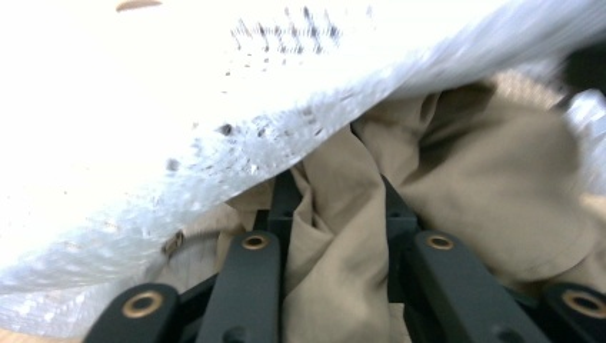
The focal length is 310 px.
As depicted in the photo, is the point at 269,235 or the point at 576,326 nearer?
the point at 576,326

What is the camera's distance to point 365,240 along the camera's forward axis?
77 millimetres

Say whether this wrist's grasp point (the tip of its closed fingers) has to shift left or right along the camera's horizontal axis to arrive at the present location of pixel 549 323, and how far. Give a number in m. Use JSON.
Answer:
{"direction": "right", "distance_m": 0.038}

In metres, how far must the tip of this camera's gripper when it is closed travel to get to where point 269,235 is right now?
0.040

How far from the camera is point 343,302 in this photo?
6.6 centimetres

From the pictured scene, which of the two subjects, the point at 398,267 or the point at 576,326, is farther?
the point at 398,267

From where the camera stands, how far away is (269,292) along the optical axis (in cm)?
6.1

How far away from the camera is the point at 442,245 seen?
0.250 feet

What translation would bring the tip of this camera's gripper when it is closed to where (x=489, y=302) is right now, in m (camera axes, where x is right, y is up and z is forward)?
(0.025, -0.017, -0.057)

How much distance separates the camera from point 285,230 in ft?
0.275

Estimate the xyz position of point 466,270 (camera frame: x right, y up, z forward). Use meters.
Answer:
(0.035, -0.021, 0.066)

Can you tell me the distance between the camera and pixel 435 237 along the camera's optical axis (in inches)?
3.07

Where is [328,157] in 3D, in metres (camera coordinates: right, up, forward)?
(0.007, 0.004, 0.091)

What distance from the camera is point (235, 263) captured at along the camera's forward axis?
6.8 centimetres

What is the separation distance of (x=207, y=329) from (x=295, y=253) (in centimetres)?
3.2

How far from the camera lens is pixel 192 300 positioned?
0.221 feet

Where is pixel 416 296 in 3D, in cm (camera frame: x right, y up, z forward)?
(2.7, -3.0, 7.4)

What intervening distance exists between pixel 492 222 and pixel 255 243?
0.251 ft

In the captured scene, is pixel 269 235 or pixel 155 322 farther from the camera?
pixel 269 235

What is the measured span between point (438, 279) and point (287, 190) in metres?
0.048

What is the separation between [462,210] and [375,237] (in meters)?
0.042

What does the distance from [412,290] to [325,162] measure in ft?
0.135

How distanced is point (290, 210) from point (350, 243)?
0.065ft

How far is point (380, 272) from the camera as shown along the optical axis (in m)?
0.076
